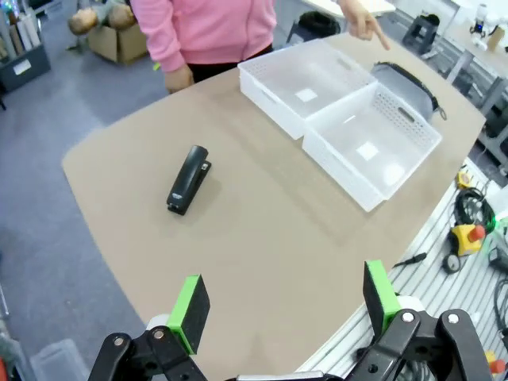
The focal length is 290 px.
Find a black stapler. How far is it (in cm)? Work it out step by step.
Position in the image: (194, 170)
Edge pixels: (173, 211), (205, 148)
Apparent size = sqrt((205 - 173)^2 + (211 - 148)^2) = 71 px
Real size: about 12.1 cm
Distance from the camera = focal length * real size / apparent size = 290 * 12.1 / 71 = 49.4 cm
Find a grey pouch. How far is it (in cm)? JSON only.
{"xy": [402, 83], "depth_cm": 67.8}
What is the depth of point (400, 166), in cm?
60.6
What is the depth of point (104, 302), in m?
1.180
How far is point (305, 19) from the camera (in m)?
1.767
